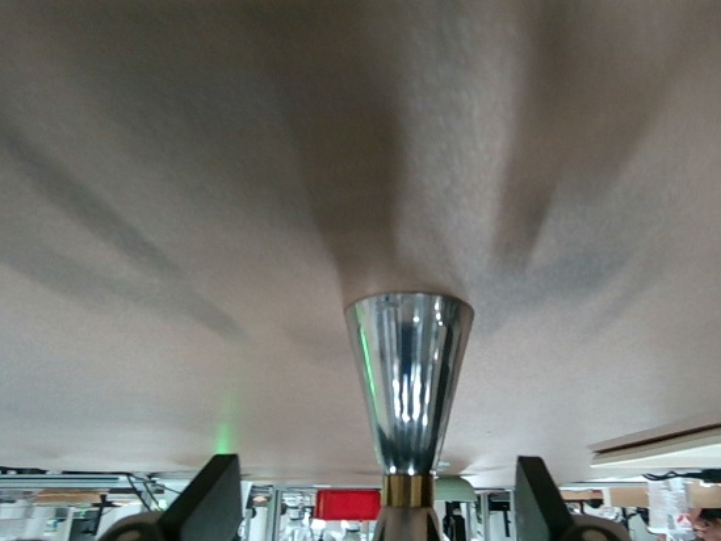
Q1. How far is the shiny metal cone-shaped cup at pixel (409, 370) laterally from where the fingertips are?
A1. Approximately 0.010 m to the right.

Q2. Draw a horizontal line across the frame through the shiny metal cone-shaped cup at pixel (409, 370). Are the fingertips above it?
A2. No.

